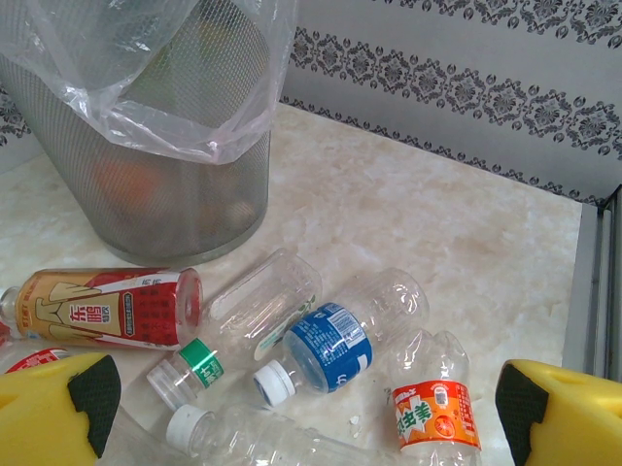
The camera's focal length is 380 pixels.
- If the blue-labelled bottle at column 331, row 345 is struck on the side facing toward the red-labelled bottle at column 128, row 308, which way does it get knocked from the camera's view, right or left?
- right
- If this photo were printed on thin paper and viewed from the printed side, on which side would the red-labelled bottle at column 128, row 308 be: left or right?
- left
